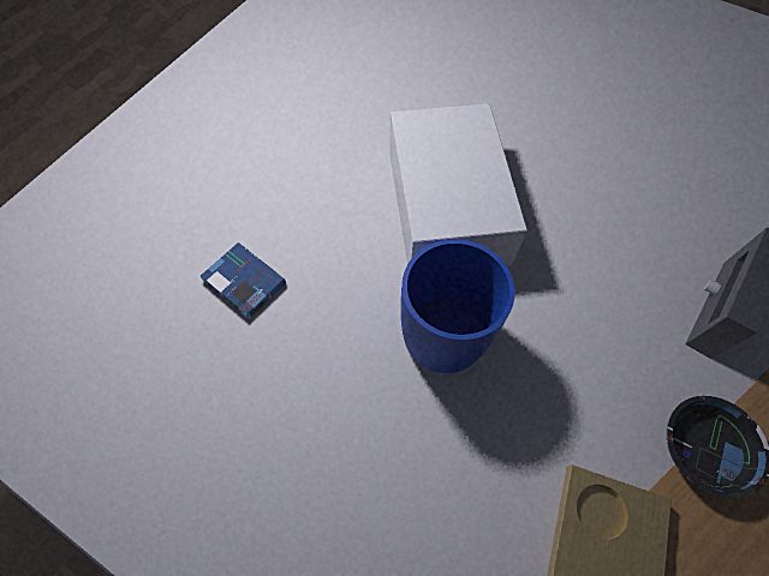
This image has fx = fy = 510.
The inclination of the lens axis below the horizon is 63 deg.
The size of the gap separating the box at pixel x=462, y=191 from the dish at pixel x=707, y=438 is 16.7 cm.
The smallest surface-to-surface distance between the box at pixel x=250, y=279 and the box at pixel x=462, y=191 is 10.7 cm.
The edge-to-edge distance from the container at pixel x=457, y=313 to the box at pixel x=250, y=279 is 10.7 cm.
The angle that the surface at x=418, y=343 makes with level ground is 88 deg.
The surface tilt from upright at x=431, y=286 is 4 deg.
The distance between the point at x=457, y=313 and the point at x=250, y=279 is 17.8 cm.
